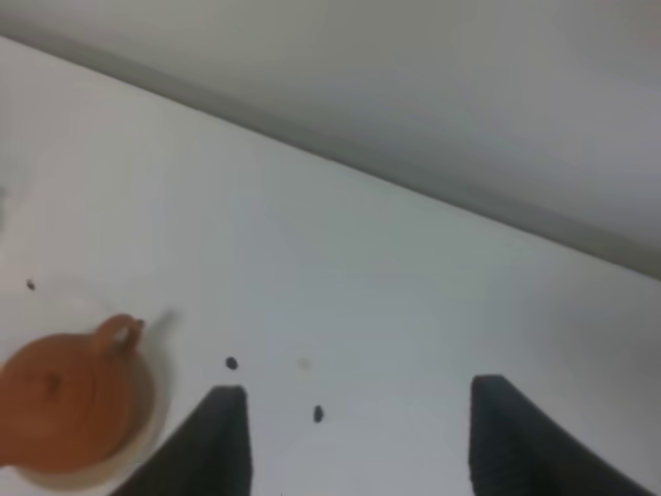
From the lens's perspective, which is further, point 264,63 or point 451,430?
point 264,63

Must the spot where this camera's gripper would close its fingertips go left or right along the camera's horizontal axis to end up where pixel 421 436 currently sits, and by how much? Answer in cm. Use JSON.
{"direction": "right", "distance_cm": 6.1}

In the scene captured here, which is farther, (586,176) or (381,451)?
(586,176)

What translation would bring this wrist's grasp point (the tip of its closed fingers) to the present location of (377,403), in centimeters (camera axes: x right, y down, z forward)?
(3.0, 8.3, 34.2)

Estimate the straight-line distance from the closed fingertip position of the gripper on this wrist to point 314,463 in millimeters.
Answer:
344

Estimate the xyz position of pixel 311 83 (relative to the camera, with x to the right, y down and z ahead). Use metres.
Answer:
(-0.019, -0.143, 0.543)

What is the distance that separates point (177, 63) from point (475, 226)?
0.31 metres

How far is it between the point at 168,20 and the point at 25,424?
34.3 cm

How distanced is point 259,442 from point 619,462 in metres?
0.26

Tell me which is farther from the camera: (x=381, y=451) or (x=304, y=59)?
(x=304, y=59)

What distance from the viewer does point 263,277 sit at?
0.50 meters

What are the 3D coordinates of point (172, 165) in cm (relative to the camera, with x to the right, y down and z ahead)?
(-13.8, -7.2, 54.5)

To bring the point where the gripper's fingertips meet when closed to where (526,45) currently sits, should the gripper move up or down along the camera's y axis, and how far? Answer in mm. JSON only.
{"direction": "up", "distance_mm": 166}

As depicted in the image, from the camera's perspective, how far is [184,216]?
1.718 feet

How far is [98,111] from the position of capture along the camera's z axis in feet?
1.86

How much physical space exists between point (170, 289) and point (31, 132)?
201mm

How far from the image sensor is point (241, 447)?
10.8cm

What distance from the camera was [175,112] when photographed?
0.57m

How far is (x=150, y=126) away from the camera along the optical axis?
56.2cm

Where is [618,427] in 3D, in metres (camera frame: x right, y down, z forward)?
(0.206, 0.129, 0.461)

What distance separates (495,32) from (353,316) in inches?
8.95

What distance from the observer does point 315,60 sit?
516mm

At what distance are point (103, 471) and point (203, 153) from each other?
0.27m

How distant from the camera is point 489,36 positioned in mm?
428

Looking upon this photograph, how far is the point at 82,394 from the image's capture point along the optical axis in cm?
39.0
